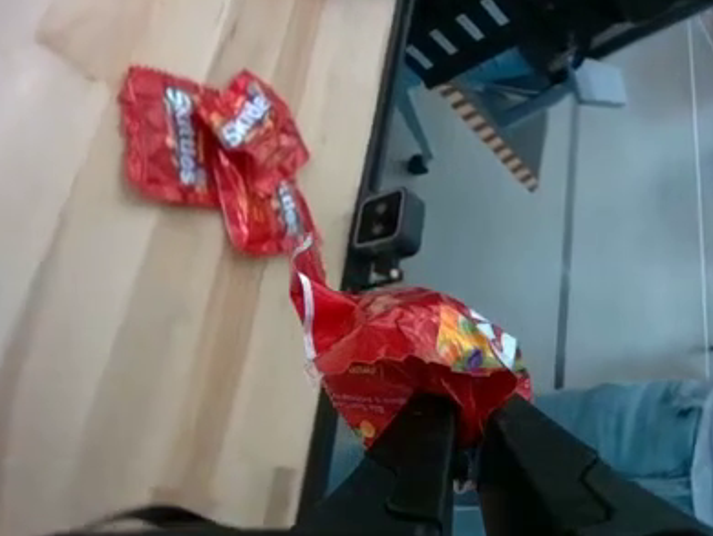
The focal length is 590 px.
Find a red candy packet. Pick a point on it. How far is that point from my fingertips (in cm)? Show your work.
Where the fingertips would meet: at (465, 407), depth ≈ 11.0 cm
Red candy packet: at (404, 350), depth ≈ 9.9 cm
Ahead = object depth − fingertip depth = 9.9 − 11.0 = -1.1 cm
Right of the fingertips ≈ -1.1 cm
Down from the fingertips ≈ -1.1 cm
Distance = √(ahead² + right² + down²) = √((-1.1)² + (-1.1)² + (-1.1)²) = 1.9 cm
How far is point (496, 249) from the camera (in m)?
2.187
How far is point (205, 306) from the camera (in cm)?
36.0
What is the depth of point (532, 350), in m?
2.242
